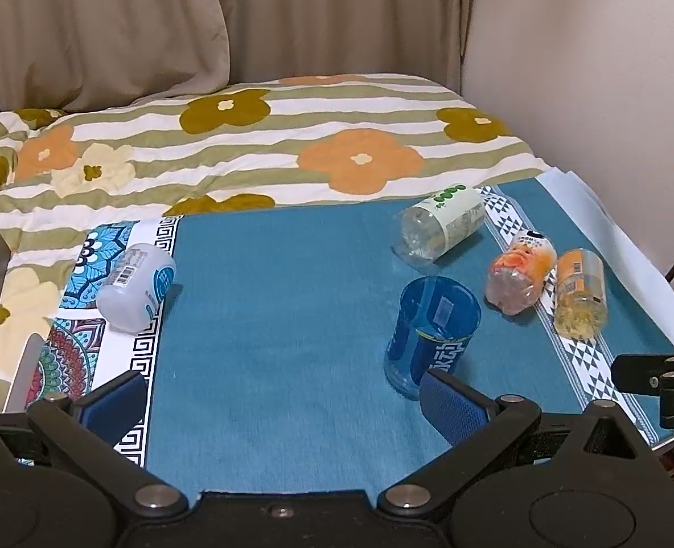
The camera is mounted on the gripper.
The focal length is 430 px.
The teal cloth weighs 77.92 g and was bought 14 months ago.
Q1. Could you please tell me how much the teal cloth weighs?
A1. The teal cloth weighs 77.92 g.

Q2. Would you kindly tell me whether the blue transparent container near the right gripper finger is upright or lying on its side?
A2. The blue transparent container is standing upright.

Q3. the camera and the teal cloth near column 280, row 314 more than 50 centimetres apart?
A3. Nope.

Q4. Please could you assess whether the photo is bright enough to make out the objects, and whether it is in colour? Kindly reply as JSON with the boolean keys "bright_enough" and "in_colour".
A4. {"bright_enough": true, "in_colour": true}

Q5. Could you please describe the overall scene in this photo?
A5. A black gripper with two blue-padded fingers reaches over a surface covered with a teal cloth that has patterned borders. Several plastic bottles and containers are scattered on the cloth. Behind it are bedding with stripes and flowers, a brownish curtain and a plain pale wall.

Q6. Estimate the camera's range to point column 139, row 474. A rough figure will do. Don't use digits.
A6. Six centimetres.

